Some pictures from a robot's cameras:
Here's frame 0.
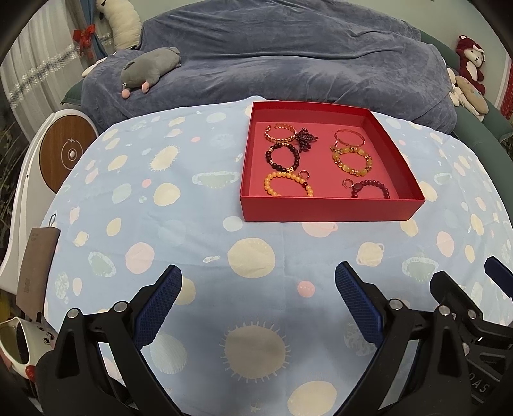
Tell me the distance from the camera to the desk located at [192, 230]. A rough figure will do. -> About 24 centimetres from the camera.
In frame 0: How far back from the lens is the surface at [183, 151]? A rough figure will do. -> About 34 centimetres from the camera.
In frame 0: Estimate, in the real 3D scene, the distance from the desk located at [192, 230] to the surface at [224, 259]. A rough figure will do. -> They're about 6 centimetres apart.
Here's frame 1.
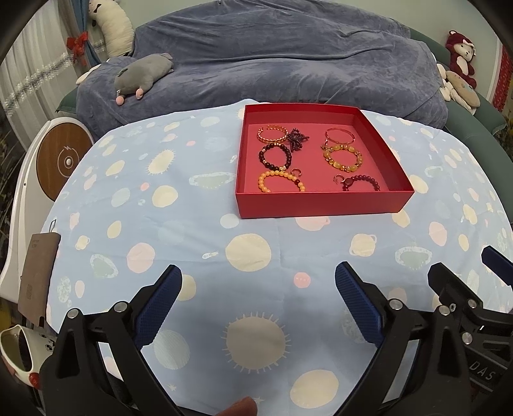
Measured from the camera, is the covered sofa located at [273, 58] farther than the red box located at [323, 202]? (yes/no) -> yes
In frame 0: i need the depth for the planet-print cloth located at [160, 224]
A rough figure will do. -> The depth is 25 centimetres.
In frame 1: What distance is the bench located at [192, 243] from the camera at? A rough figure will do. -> Looks like 24 centimetres.
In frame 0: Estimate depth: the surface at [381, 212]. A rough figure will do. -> Approximately 21 centimetres.
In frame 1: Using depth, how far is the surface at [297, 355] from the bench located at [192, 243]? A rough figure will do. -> About 18 centimetres.
